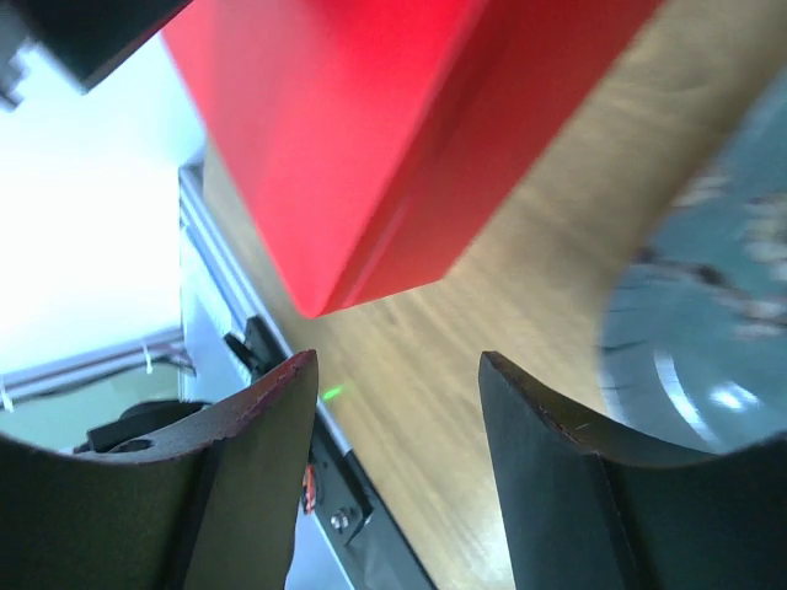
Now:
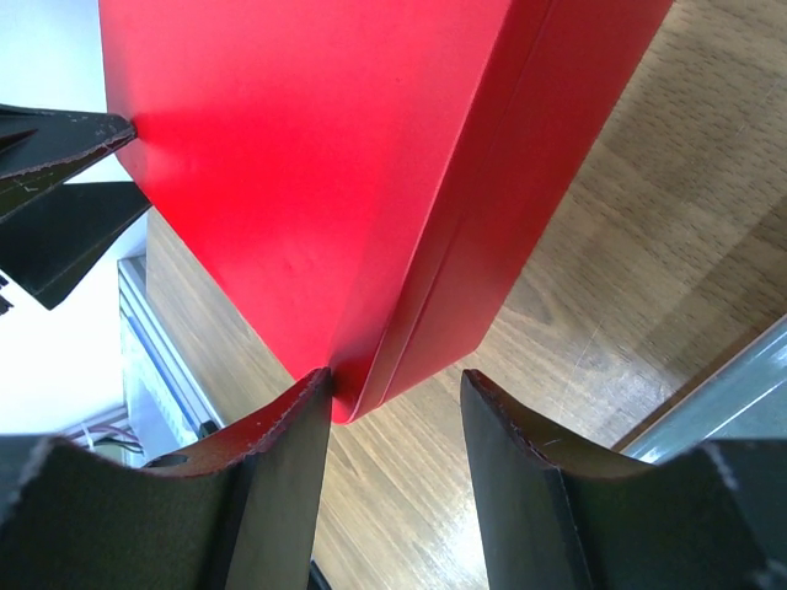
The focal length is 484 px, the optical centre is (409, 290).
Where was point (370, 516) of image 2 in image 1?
[413, 378]
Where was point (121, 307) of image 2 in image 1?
[180, 219]
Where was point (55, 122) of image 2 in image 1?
out of view
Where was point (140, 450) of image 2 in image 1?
[194, 373]
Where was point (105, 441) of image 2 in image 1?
[162, 361]
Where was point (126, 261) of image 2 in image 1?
[186, 169]
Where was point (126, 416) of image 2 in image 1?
[182, 338]
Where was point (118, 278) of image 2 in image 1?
[179, 188]
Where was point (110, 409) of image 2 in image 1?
[167, 331]
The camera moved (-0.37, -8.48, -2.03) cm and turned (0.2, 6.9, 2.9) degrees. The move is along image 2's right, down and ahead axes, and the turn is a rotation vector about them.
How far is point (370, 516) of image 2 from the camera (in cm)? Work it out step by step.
In image 1: (413, 378)
Lens distortion: small
Without the rotation = (413, 378) rotated by (-0.2, -6.9, -2.9) degrees = (359, 381)
Disparity in y = 381 - 516 = -135 px
Pixels from centre = 381 - 290 = 91 px
Depth = (focal length * move down - pixels from centre * move ahead) / disparity = (484 * (-8.48) - 91 * (-2.03)) / (-135) = (-4104.32 - (-184.73)) / (-135) = -3919.59 / (-135) = 29.0 cm
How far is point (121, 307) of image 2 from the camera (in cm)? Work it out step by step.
In image 1: (180, 219)
Lens distortion: too large to triangulate
Depth by eye ≈ 54.7 cm
